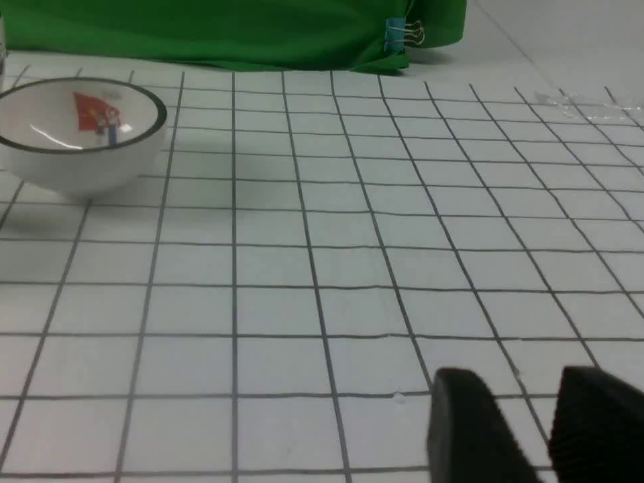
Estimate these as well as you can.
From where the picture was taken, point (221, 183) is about 44 cm away.
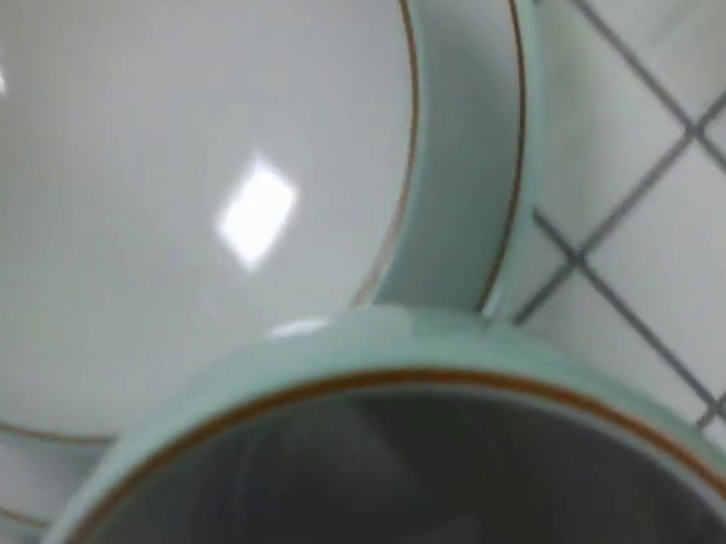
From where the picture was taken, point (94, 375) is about 23 cm away.
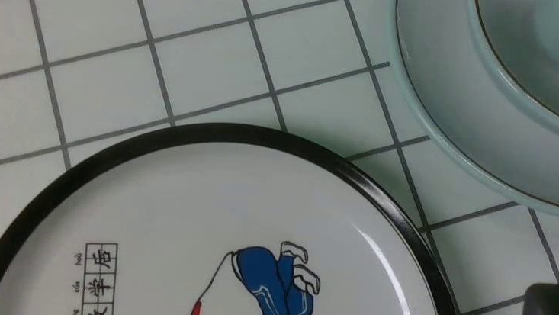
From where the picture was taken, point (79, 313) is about 28 cm away.
